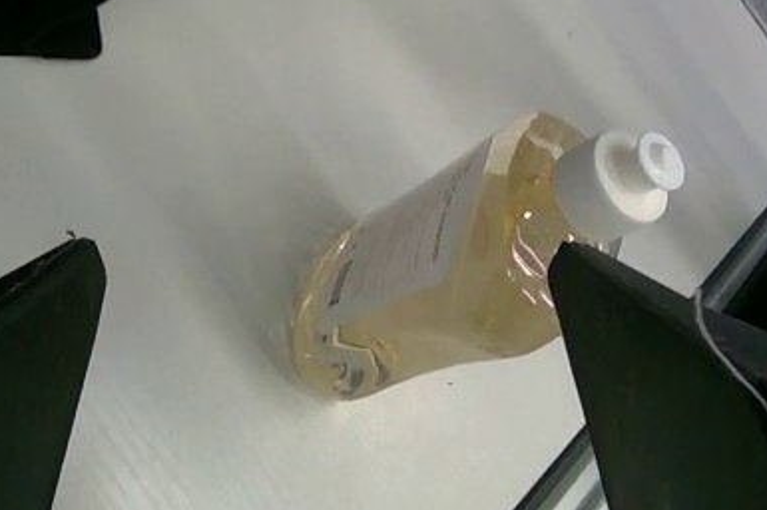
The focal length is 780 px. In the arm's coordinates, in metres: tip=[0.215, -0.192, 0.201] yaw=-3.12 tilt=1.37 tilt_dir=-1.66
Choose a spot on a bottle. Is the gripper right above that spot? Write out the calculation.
Bottle: pixel (433, 283)
Where the gripper would land: (102, 413)
Error right in the picture ≈ 0.079 m
Error up in the picture ≈ 0.032 m
Picture right, in the arm's axes = (cos(yaw), sin(yaw)) = (cos(-3.12), sin(-3.12)) = (-1.000, -0.022)
Picture up, in the arm's axes = (-sin(yaw), cos(yaw)) = (0.022, -1.000)
Move = error right × picture right + error up × picture up = 0.079 × (-1.000, -0.022) + 0.032 × (0.022, -1.000) = (-0.078, -0.034) m
Target = tip + move = (0.215, -0.192) + (-0.078, -0.034) = (0.137, -0.226) m
Length of the move = √((-0.078)² + (-0.034)²) = 0.085 m
Lined up (within 0.02 m)? 0.085 ≥ 0.02, so no
